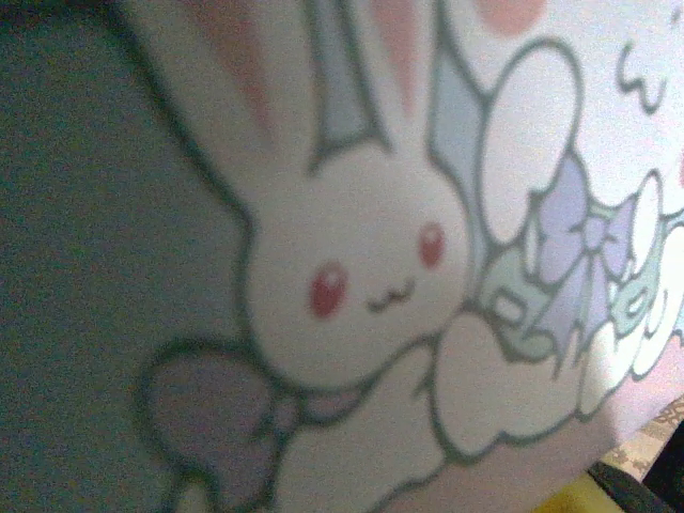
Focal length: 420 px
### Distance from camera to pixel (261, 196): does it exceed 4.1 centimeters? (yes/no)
no

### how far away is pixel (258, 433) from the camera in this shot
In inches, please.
~1.1 inches

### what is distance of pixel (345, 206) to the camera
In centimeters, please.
~3.0 centimeters

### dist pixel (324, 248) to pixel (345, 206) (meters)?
~0.003 meters

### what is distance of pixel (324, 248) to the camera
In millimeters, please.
~29 millimeters

